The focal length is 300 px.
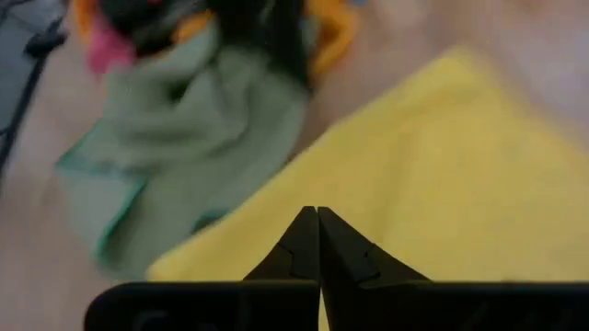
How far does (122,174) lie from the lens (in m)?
0.27

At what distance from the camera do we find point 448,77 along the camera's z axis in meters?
0.26

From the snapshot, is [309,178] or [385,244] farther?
[309,178]

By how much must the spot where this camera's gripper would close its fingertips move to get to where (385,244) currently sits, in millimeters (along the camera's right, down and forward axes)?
(52, 34, 94)

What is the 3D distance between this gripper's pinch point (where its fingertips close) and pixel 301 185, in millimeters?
123

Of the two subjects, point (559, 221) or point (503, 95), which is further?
point (503, 95)

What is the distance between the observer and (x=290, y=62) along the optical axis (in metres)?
0.19

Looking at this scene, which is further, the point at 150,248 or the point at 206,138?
the point at 206,138

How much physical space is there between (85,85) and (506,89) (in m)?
0.42

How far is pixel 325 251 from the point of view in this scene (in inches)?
3.26

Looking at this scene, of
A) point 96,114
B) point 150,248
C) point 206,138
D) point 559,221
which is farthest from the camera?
point 96,114

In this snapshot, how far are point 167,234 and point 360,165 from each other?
6.31 inches

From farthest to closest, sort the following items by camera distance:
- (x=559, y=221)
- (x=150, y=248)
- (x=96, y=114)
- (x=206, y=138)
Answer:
(x=96, y=114) → (x=206, y=138) → (x=150, y=248) → (x=559, y=221)

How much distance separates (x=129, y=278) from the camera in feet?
0.72

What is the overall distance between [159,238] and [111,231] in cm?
4.5

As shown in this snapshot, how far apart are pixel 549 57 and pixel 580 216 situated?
143 millimetres

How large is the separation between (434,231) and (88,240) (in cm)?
26.7

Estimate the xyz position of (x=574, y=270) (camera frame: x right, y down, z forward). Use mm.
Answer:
(169, 63, 178)

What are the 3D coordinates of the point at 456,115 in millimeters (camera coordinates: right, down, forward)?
(131, -42, 240)

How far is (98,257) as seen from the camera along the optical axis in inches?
9.15

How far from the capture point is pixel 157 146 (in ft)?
0.88

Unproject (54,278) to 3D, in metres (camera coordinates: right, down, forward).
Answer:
(-0.187, 0.087, 0.231)

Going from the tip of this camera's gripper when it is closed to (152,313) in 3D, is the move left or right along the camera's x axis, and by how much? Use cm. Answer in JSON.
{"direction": "left", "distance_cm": 2.8}

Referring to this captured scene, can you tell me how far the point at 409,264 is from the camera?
19.5 centimetres

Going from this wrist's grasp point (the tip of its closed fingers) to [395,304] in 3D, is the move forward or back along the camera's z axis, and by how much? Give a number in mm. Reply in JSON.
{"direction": "back", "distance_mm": 65}

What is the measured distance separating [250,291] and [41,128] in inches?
15.29

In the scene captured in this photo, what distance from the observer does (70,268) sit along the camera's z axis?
233 mm
